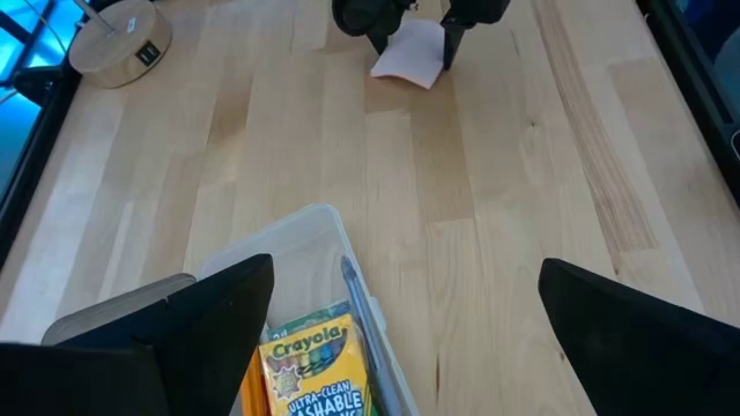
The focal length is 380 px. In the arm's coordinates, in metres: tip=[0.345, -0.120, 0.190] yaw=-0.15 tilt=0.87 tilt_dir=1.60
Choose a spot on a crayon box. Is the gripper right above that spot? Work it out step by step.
Crayon box: at (312, 370)
Going straight down, the gripper lands at: (443, 363)
Offset right in the picture ~ -0.089 m
Offset up in the picture ~ -0.007 m
Picture right, in the arm's axes = (cos(yaw), sin(yaw)) = (cos(-0.15), sin(-0.15)) = (0.989, -0.149)
Picture up, in the arm's axes = (-sin(yaw), cos(yaw)) = (0.149, 0.989)
Move = offset right * picture right + offset up * picture up = -0.089 * (0.989, -0.149) + (-0.007) * (0.149, 0.989) = (-0.089, 0.006) m
Target = tip + move = (0.345, -0.120) + (-0.089, 0.006) = (0.256, -0.114) m
Length of the move = sqrt((-0.089)**2 + 0.006**2) = 0.089 m
Lined up (within 0.02 m)? 0.089 >= 0.02, so no
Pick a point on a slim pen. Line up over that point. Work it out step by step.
Slim pen: at (360, 303)
Going straight down, the gripper lands at: (443, 363)
Offset right in the picture ~ -0.061 m
Offset up in the picture ~ 0.045 m
Picture right, in the arm's axes = (cos(yaw), sin(yaw)) = (cos(-0.15), sin(-0.15)) = (0.989, -0.149)
Picture up, in the arm's axes = (-sin(yaw), cos(yaw)) = (0.149, 0.989)
Move = offset right * picture right + offset up * picture up = -0.061 * (0.989, -0.149) + 0.045 * (0.149, 0.989) = (-0.054, 0.054) m
Target = tip + move = (0.345, -0.120) + (-0.054, 0.054) = (0.291, -0.066) m
Length of the move = sqrt((-0.054)**2 + 0.054**2) = 0.076 m
Lined up already (within 0.02 m)? 0.076 >= 0.02, so no
